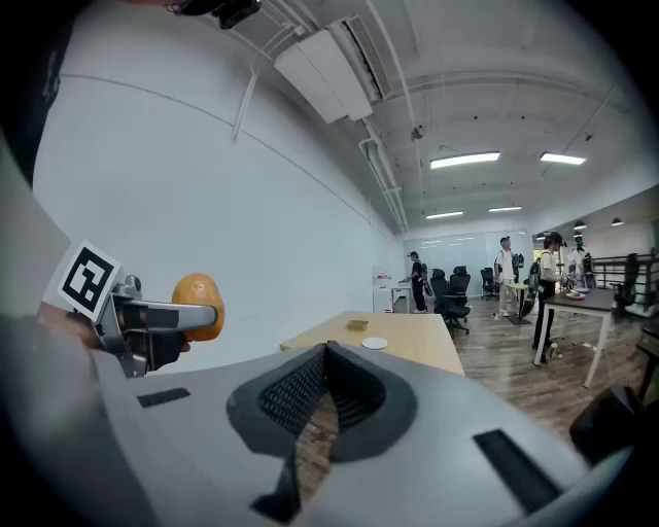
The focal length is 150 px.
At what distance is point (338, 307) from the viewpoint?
155.2 cm

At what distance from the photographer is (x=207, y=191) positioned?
57.0 cm

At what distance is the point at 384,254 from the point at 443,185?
2.837 m

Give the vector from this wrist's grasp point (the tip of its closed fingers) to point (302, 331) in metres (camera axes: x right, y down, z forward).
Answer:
(-0.200, 0.444, 0.971)

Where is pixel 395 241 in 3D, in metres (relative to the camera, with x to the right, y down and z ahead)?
(2.255, -0.793, 5.095)

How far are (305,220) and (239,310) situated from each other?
80.1cm

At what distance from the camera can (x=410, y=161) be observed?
2787 millimetres

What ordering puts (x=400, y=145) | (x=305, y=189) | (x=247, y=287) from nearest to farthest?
(x=247, y=287) < (x=305, y=189) < (x=400, y=145)

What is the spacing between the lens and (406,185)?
385.5cm

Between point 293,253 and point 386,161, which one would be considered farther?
point 386,161

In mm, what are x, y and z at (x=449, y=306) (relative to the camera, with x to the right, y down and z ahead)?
(1830, 646, 2010)

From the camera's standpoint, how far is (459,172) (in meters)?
2.872

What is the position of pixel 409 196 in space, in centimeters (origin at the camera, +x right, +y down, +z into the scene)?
(256.2, -222.3, 450.5)

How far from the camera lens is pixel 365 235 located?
242.9cm

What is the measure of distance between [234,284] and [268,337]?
0.371m

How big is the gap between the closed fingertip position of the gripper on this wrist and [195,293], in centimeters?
16.4

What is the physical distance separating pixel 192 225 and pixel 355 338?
1076mm

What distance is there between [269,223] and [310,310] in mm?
703

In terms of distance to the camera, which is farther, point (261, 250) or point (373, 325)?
point (373, 325)

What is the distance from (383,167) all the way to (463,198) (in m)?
3.749

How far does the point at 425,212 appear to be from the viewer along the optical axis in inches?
184.25

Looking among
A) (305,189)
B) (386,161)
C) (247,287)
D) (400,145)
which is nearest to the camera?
(247,287)

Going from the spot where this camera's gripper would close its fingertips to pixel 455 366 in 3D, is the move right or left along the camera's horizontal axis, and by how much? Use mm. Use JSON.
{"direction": "right", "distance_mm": 539}

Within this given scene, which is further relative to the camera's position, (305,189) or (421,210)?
(421,210)

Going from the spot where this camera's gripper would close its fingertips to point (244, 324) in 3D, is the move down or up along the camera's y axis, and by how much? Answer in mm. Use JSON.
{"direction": "down", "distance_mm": 258}

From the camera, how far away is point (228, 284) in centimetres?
65.9

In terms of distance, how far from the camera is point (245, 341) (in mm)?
701
